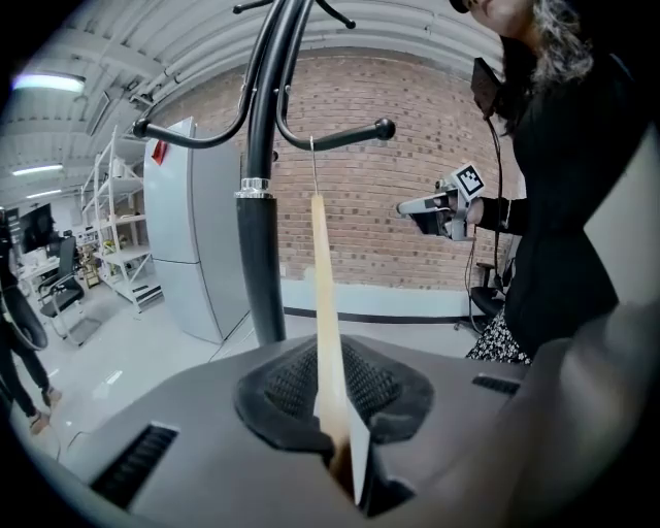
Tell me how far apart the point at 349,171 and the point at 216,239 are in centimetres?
107.5

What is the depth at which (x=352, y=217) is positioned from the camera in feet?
3.847

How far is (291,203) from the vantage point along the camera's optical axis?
1180 millimetres

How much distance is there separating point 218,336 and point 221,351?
4.43 inches

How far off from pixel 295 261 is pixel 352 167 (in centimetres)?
88.6

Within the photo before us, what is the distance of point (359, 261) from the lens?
128.0 cm

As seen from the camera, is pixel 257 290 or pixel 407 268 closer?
pixel 257 290

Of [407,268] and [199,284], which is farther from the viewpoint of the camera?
[407,268]

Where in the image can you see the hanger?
(321, 310)

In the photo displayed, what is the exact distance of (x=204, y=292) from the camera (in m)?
0.838

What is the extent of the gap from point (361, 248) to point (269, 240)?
1112mm

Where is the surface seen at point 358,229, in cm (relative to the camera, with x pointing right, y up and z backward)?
(22.4, 26.7, -119.9)

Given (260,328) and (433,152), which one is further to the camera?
(433,152)

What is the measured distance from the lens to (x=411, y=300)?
1.346m

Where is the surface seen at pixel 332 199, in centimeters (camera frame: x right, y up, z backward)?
(2.1, 49.1, -114.5)

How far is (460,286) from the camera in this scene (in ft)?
4.124

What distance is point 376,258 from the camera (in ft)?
4.127

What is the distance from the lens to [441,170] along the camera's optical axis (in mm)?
974
